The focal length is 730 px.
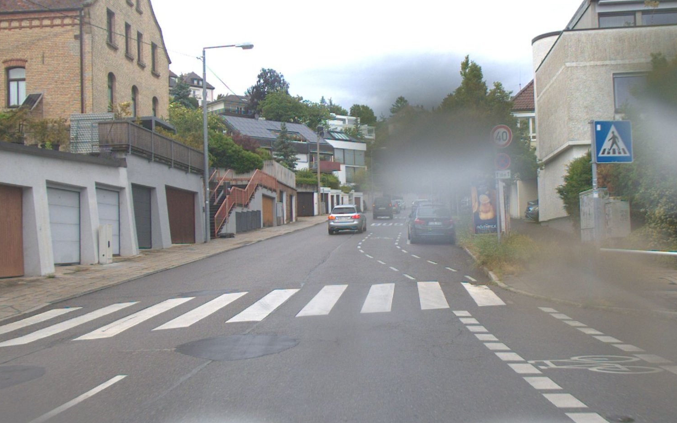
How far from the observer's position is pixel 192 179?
108 ft

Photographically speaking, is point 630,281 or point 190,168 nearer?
point 630,281

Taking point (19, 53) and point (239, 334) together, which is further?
point (19, 53)

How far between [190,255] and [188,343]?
55.7 feet

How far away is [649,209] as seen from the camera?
19.7 m

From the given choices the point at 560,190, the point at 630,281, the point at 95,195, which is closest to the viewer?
the point at 630,281

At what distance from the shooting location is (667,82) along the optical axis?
71.6 feet

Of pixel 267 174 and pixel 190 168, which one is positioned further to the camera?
pixel 267 174

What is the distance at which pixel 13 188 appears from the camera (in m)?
19.0

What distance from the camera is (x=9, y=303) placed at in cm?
1490

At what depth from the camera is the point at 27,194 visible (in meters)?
19.5

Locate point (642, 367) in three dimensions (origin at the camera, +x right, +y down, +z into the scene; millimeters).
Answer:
(3123, 1532, 7453)

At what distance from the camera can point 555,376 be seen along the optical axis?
23.3 ft

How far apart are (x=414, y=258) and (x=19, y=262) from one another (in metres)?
11.2

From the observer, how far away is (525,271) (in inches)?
680

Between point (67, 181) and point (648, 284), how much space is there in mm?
15736

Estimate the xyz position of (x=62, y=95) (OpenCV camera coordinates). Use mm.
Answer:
(-12872, -5177, 34639)

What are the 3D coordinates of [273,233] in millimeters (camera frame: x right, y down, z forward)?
(-3677, 1149, 41590)

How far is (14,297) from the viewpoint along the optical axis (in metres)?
15.7

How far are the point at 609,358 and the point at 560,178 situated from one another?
2427 cm

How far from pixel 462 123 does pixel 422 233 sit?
4928 mm

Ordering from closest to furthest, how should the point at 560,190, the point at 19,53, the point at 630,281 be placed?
the point at 630,281
the point at 560,190
the point at 19,53

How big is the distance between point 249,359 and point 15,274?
493 inches
